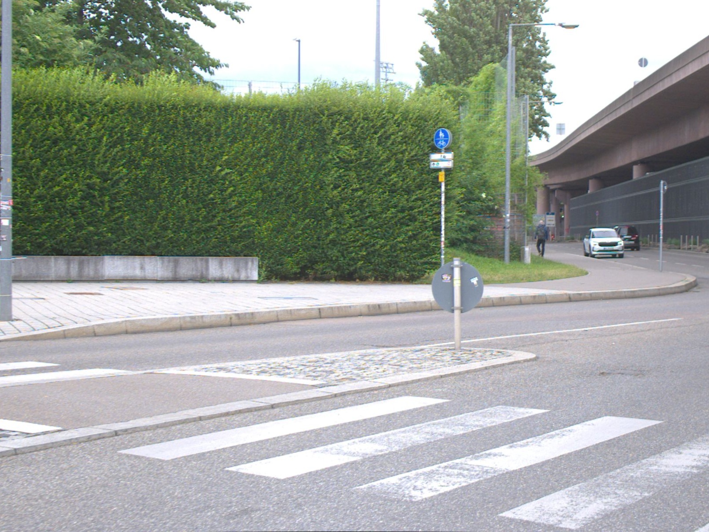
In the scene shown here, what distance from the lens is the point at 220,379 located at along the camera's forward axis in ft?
45.6

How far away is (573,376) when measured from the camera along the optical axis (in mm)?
15388

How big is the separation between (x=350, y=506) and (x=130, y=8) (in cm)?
3008

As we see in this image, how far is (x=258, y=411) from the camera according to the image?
11976 mm

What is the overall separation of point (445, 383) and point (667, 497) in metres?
6.07

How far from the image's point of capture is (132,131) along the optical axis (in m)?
29.3

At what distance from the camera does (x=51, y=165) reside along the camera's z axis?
28.8 m

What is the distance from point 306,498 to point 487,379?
6.71m

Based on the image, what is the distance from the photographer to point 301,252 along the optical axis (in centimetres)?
3092

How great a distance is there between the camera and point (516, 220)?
5330 centimetres

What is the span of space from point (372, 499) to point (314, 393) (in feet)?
15.4

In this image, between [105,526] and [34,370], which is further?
[34,370]

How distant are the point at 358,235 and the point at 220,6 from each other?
24.0 ft

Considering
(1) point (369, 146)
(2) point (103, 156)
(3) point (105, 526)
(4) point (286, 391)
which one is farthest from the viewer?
(1) point (369, 146)

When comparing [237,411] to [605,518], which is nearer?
[605,518]

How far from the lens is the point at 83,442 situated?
10.2 meters

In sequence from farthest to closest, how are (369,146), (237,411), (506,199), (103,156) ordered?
(506,199) → (369,146) → (103,156) → (237,411)

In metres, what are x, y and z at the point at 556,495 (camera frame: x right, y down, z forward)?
(1.14, 1.28, 8.57)

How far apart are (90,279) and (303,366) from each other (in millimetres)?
14425

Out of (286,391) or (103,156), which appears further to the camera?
(103,156)

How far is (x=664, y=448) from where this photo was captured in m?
10.5

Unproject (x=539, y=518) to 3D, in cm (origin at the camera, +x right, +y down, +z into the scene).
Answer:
(98, 132, 803)

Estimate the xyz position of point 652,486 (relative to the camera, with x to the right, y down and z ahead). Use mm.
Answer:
(1768, 1299, 9025)
